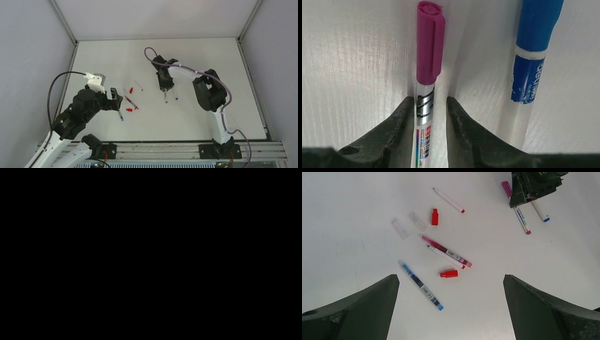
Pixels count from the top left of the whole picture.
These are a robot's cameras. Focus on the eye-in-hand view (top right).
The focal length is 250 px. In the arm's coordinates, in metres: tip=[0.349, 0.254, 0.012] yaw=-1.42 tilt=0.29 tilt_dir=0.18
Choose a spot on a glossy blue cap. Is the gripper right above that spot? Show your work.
Glossy blue cap: at (539, 14)
Going straight down, the gripper lands at: (430, 99)
Offset right in the picture ≈ 0.049 m
Offset up in the picture ≈ 0.057 m
Picture right, in the arm's axes = (cos(yaw), sin(yaw)) = (cos(-1.42), sin(-1.42)) = (0.150, -0.989)
Picture up, in the arm's axes = (-sin(yaw), cos(yaw)) = (0.989, 0.150)
Move = offset right · picture right + offset up · picture up = 0.049 · (0.150, -0.989) + 0.057 · (0.989, 0.150) = (0.064, -0.040) m
Target = tip + move = (0.349, 0.254) + (0.064, -0.040) = (0.413, 0.214) m
Length of the move = √(0.064² + (-0.040)²) = 0.075 m
Lined up (within 0.02 m)? 0.075 ≥ 0.02, so no
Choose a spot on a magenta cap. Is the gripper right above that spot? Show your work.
Magenta cap: at (429, 43)
Going straight down, the gripper lands at: (430, 99)
Offset right in the picture ≈ 0.001 m
Offset up in the picture ≈ 0.043 m
Picture right, in the arm's axes = (cos(yaw), sin(yaw)) = (cos(-1.42), sin(-1.42)) = (0.150, -0.989)
Picture up, in the arm's axes = (-sin(yaw), cos(yaw)) = (0.989, 0.150)
Move = offset right · picture right + offset up · picture up = 0.001 · (0.150, -0.989) + 0.043 · (0.989, 0.150) = (0.043, 0.005) m
Target = tip + move = (0.349, 0.254) + (0.043, 0.005) = (0.392, 0.259) m
Length of the move = √(0.043² + 0.005²) = 0.043 m
Lined up (within 0.02 m)? 0.043 ≥ 0.02, so no
